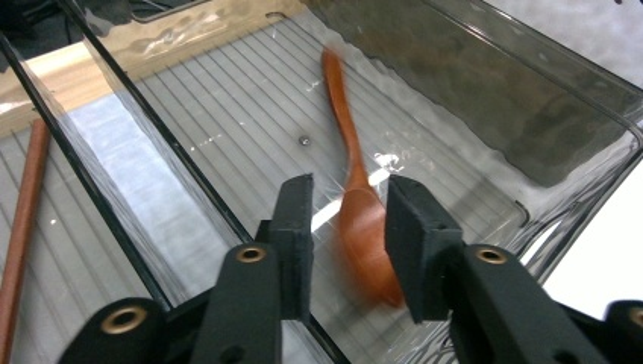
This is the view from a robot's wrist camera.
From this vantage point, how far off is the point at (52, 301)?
Roughly 0.154 m from the viewpoint.

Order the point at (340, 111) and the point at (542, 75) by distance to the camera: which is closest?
The point at (542, 75) is nearer the lens.

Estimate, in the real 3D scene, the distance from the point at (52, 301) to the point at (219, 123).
Looks like 0.129 m.

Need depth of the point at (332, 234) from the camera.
Maybe 0.183 m.

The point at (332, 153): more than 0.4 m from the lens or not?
no

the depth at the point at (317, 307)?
0.163 m, roughly.

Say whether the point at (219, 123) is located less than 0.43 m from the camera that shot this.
yes

